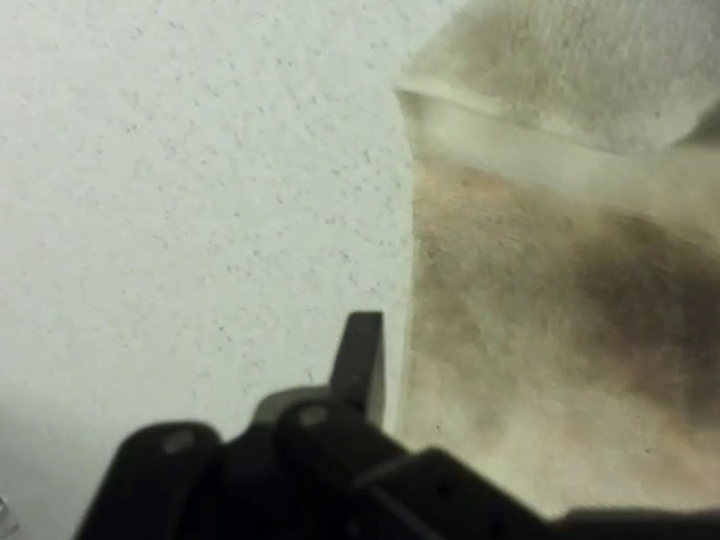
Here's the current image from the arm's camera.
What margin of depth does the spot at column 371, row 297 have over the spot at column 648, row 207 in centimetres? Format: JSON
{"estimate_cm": 8.9}
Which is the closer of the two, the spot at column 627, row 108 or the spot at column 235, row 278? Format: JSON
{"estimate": "spot at column 627, row 108"}
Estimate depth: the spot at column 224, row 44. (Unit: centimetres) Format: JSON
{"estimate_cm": 27.4}
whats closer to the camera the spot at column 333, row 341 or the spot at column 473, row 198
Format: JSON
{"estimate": "spot at column 473, row 198"}
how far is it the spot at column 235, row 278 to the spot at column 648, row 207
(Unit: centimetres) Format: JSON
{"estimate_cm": 18.7}
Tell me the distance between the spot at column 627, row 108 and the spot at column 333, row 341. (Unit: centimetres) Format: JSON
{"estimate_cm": 17.2}
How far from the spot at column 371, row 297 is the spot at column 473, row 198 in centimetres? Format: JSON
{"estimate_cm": 7.1}
